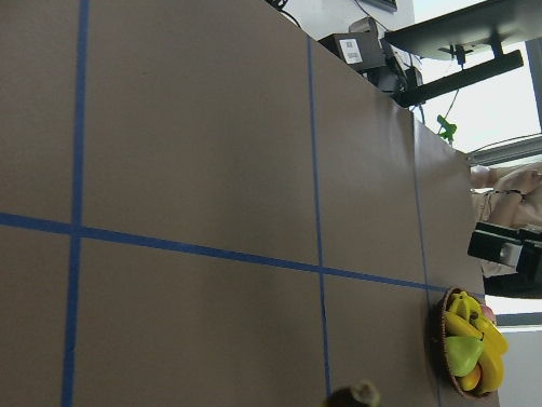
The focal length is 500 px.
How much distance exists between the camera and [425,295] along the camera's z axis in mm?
934

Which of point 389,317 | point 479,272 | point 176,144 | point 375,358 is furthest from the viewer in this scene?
point 479,272

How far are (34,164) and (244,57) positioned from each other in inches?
12.75

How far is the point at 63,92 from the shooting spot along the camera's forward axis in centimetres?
44.7

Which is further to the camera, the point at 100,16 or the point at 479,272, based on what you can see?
the point at 479,272

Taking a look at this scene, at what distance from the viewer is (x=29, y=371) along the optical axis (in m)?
0.383

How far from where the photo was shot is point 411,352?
85.4 cm

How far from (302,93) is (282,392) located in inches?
16.34

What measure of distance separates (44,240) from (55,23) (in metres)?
0.196

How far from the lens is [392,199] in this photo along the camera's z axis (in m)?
0.899

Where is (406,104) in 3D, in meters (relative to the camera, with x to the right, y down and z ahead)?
(0.280, -0.205, 1.038)

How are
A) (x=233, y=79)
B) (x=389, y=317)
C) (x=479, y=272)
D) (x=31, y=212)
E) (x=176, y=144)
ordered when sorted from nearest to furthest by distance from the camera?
(x=31, y=212) < (x=176, y=144) < (x=233, y=79) < (x=389, y=317) < (x=479, y=272)

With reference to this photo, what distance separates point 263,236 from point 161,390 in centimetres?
22.2

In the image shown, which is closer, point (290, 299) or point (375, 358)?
point (290, 299)

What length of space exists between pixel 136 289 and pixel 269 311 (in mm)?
187

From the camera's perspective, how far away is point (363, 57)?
0.913 metres

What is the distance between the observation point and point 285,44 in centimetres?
72.6

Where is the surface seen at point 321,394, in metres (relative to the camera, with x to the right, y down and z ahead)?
(0.065, 0.249, 0.646)

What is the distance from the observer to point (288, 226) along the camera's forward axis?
658 mm

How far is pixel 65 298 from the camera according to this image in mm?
414

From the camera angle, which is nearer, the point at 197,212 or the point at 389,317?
the point at 197,212

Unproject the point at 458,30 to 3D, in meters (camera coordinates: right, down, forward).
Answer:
(0.373, -0.344, 1.002)

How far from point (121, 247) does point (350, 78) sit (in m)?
0.544
